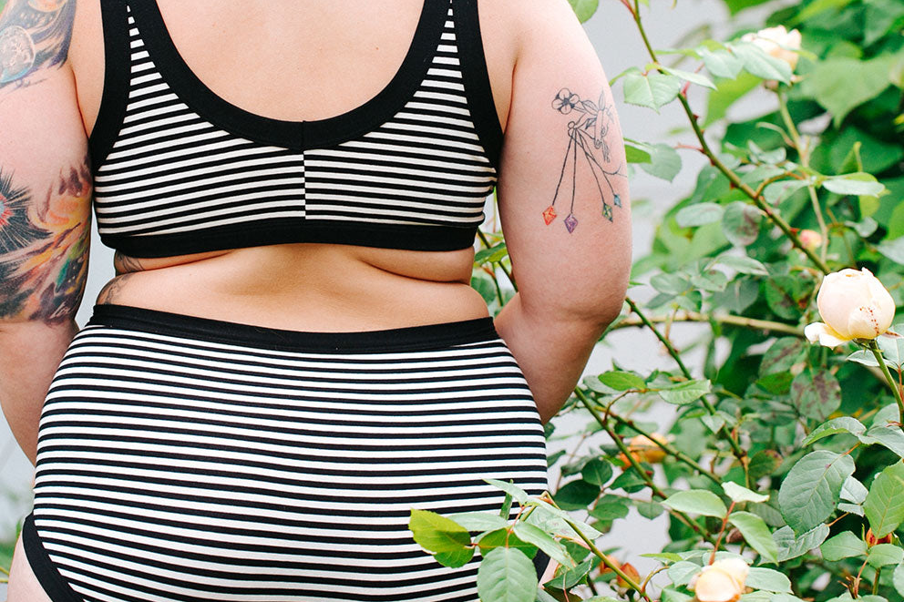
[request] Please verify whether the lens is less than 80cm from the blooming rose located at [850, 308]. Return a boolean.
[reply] false
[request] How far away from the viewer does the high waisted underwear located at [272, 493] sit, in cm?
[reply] 131
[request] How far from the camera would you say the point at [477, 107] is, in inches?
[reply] 53
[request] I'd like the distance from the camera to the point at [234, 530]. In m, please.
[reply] 1.30
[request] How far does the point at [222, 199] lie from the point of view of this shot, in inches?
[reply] 54
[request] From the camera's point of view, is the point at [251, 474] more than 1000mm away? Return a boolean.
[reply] true
